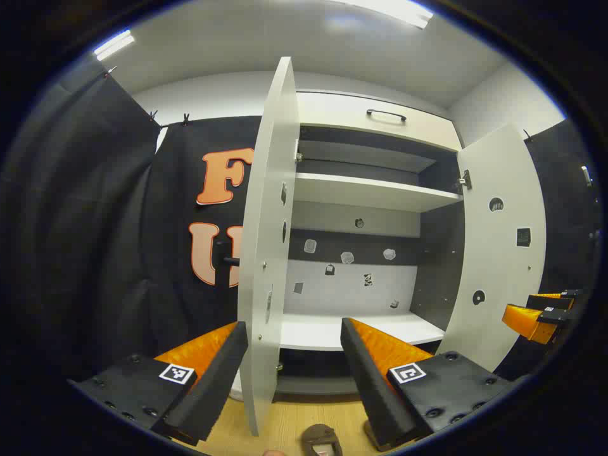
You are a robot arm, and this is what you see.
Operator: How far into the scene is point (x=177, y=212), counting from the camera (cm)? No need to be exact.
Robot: I'd estimate 87 cm.
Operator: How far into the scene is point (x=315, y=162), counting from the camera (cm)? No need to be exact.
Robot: I'd estimate 72 cm.
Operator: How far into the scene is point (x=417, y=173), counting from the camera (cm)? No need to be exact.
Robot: I'd estimate 69 cm.
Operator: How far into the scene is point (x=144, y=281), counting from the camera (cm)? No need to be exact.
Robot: I'd estimate 73 cm.
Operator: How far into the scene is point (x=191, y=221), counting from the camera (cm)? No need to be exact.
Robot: I'd estimate 88 cm.
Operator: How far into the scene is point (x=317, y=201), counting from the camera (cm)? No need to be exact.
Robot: I'd estimate 66 cm.
